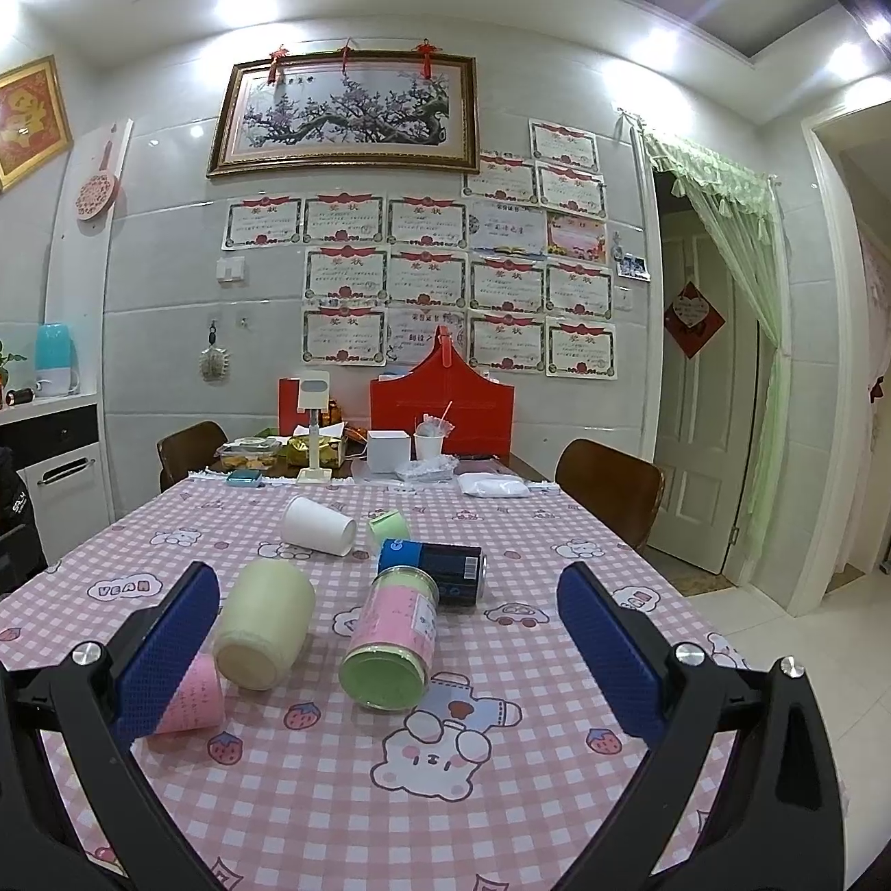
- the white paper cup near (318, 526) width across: 6.6 cm.
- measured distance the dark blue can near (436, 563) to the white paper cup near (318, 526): 18.9 cm.
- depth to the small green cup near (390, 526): 54.6 cm.
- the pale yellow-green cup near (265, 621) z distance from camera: 30.1 cm.
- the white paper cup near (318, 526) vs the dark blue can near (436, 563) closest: The dark blue can.
